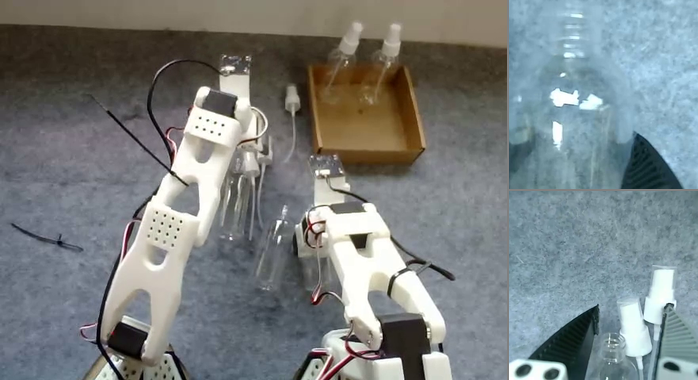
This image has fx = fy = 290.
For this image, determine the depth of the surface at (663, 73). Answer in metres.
Depth: 0.11 m.

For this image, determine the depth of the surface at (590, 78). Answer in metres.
Depth: 0.11 m.

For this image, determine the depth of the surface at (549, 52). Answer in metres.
Depth: 0.11 m.

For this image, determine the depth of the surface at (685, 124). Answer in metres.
Depth: 0.12 m.

